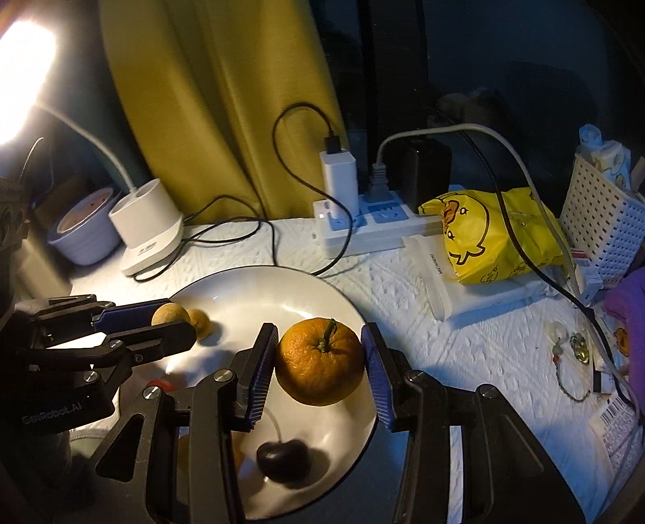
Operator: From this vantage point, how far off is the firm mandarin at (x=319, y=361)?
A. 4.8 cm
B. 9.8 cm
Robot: B
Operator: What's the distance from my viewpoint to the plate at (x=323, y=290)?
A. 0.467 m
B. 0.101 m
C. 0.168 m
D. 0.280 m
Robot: C
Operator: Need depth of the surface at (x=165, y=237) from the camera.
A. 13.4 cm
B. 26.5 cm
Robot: B
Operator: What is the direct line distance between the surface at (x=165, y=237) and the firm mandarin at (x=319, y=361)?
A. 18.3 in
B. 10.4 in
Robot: B
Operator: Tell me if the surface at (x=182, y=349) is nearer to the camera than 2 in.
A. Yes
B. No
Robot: B
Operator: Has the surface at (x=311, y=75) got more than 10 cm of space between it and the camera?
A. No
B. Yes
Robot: B
